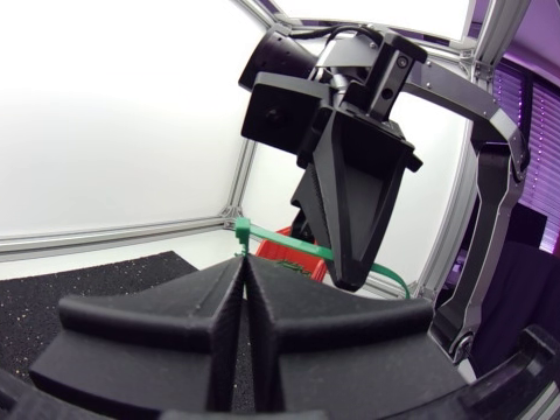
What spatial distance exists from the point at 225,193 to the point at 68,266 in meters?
0.616

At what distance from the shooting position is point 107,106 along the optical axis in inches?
17.69

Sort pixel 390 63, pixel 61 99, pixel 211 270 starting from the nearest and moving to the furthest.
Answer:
pixel 211 270 → pixel 390 63 → pixel 61 99

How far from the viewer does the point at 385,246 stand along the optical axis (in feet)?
2.484

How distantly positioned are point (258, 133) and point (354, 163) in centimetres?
7.2

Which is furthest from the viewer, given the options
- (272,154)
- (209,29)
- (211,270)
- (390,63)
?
(272,154)

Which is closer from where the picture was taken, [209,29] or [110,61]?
[110,61]

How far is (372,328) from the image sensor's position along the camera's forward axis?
0.041m

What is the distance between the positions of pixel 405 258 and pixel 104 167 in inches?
33.33

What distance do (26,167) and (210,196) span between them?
0.599 m

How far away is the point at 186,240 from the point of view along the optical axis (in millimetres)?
729

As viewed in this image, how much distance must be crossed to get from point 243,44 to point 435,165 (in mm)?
703

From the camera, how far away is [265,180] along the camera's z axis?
3.042ft

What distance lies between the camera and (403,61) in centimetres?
10.9

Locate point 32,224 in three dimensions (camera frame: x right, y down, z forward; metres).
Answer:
(-0.509, 0.044, 0.370)

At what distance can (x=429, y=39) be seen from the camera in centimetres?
58.6

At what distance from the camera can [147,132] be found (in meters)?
0.571

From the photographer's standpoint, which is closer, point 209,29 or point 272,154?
point 209,29

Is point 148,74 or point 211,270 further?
point 148,74

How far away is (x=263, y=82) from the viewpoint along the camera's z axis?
0.153 meters

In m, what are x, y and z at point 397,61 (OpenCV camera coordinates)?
(0.062, -0.072, 0.109)

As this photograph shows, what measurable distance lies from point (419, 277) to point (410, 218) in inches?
7.16

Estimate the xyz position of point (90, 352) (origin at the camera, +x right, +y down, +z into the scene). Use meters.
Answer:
(-0.030, 0.025, 0.031)
